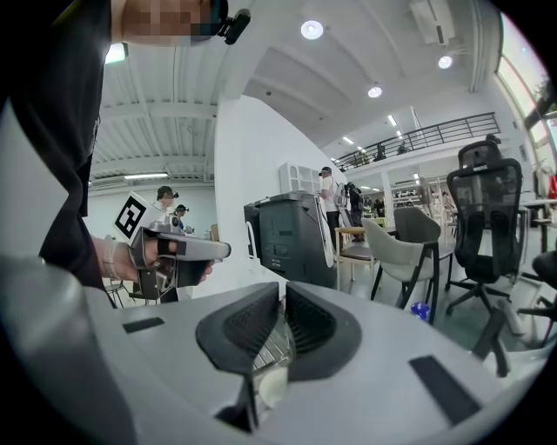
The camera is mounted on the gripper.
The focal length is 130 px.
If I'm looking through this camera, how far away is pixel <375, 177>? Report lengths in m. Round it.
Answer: 4.69 meters
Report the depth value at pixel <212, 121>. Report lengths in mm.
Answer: 1732 millimeters
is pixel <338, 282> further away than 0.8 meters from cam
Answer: yes
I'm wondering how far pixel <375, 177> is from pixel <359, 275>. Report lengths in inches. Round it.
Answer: 197 inches
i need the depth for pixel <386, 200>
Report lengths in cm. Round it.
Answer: 420 centimeters
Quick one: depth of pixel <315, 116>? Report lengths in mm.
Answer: 4590 millimeters
